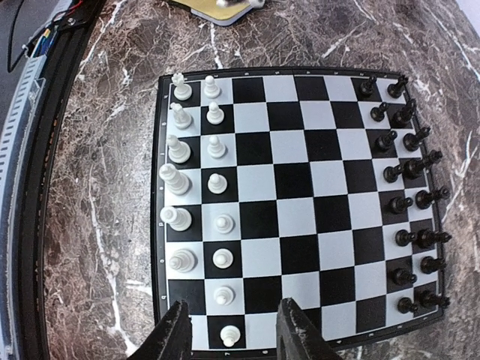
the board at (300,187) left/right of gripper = right
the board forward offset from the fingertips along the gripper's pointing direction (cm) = 13.0
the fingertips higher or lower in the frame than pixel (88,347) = higher
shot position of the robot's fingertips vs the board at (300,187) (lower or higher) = lower
